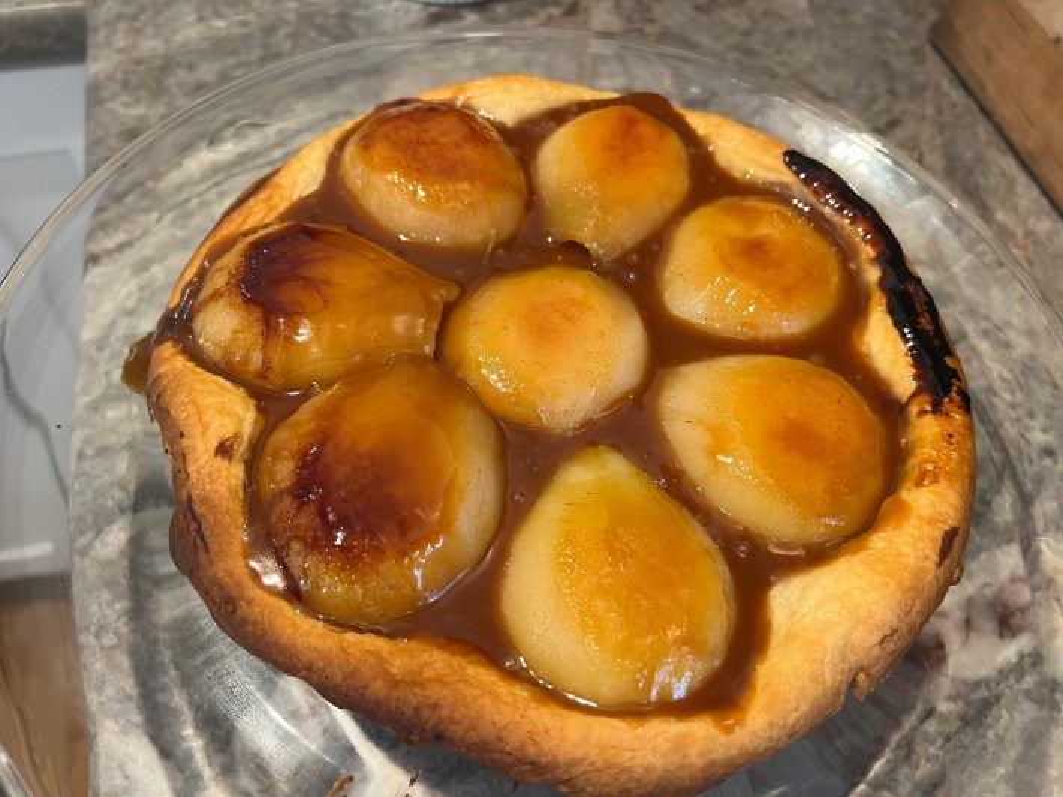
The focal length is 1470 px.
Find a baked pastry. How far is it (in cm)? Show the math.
Pixel: (565, 435)
Edges: (151, 345), (966, 525)
Apparent size = sqrt((966 - 151)**2 + (525 - 345)**2) = 835 px
Physical size ~ 22.8 cm
Depth = focal length * physical size / apparent size = 1470 * 22.8 / 835 = 40.1 cm
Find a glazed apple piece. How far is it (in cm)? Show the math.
Pixel: (384, 490)
Edges: (306, 604), (458, 379)
Apparent size = sqrt((458 - 306)**2 + (604 - 379)**2) = 272 px
Physical size ~ 7.0 cm
Depth = focal length * physical size / apparent size = 1470 * 7.0 / 272 = 37.8 cm
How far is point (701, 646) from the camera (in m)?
0.371
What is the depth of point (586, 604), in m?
0.367
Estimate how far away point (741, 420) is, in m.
0.396
